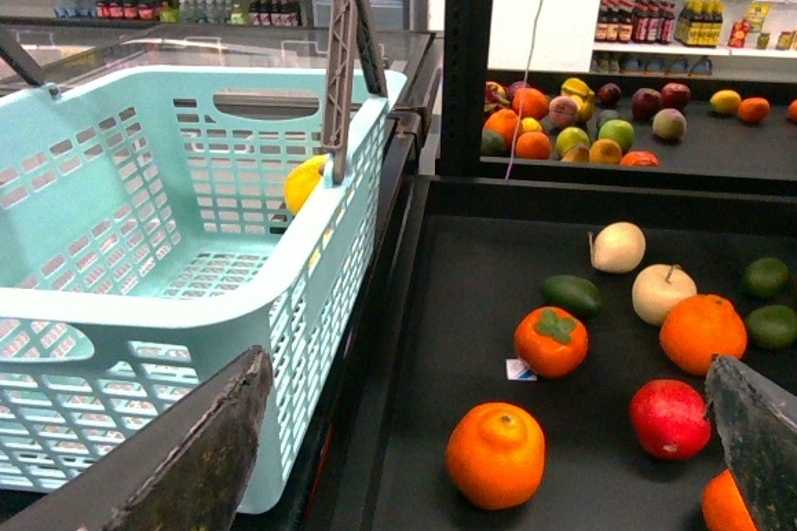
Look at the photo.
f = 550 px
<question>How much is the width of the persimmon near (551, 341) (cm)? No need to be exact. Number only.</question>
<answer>8</answer>
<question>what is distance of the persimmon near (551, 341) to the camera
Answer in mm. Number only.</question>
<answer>634</answer>
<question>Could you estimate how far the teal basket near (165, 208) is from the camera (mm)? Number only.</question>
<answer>561</answer>
